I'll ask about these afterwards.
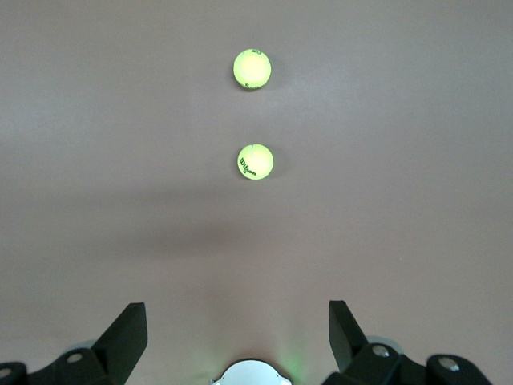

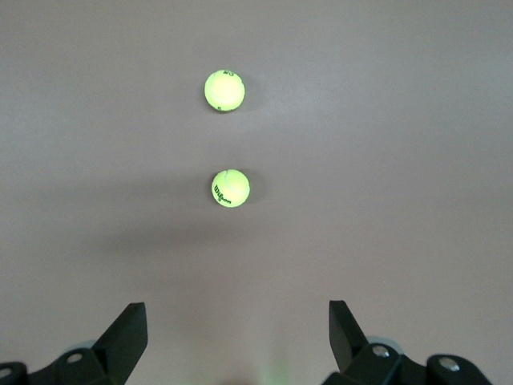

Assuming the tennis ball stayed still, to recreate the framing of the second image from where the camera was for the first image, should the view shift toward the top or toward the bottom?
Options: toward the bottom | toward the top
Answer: toward the top
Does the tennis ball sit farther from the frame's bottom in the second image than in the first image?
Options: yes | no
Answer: no
